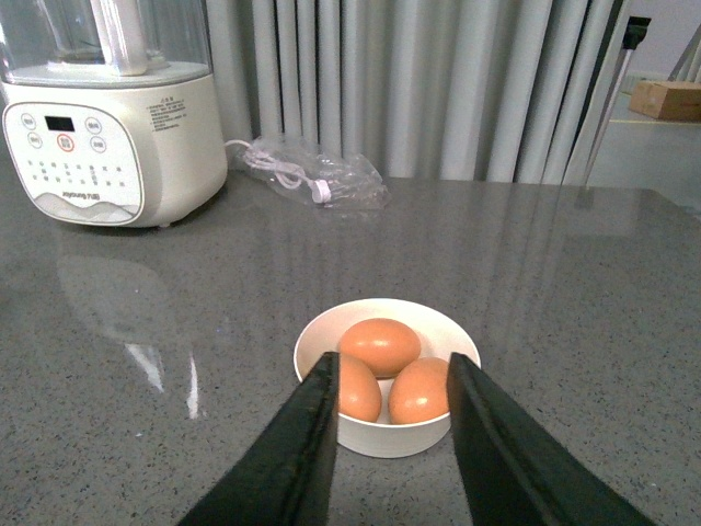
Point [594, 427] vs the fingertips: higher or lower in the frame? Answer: lower
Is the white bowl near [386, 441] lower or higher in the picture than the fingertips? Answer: lower
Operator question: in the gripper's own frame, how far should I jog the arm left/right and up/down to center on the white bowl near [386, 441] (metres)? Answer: 0.012 metres to the right / 0.138 metres down
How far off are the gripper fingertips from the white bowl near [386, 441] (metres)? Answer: 0.165 metres
